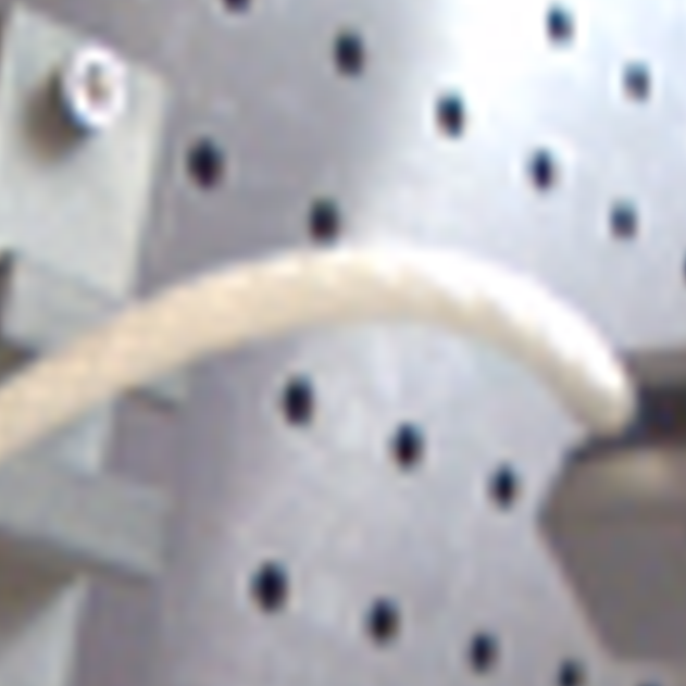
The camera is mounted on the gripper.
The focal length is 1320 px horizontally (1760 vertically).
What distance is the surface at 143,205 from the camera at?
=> 20.7 cm
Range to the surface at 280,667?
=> 22.0 cm
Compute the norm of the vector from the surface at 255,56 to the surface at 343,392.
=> 4.7 cm
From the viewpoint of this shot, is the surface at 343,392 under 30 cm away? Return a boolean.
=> True
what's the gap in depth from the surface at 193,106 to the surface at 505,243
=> 3.9 cm
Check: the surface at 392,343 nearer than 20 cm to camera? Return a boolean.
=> False
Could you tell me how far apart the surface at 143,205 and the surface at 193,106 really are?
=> 1.8 cm
